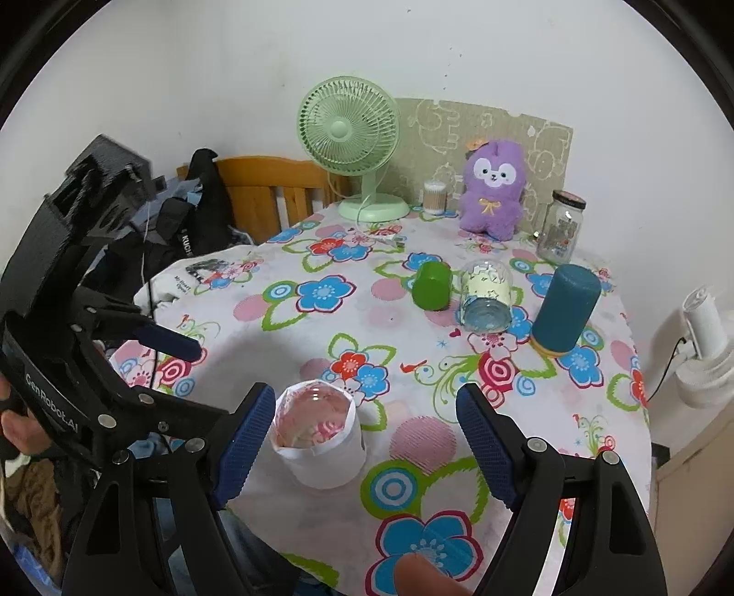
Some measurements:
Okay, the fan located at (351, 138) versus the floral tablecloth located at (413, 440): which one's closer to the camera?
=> the floral tablecloth
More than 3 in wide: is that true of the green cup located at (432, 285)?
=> no
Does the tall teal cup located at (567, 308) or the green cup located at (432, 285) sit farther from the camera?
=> the green cup
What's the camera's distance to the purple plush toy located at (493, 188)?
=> roughly 19.2 in
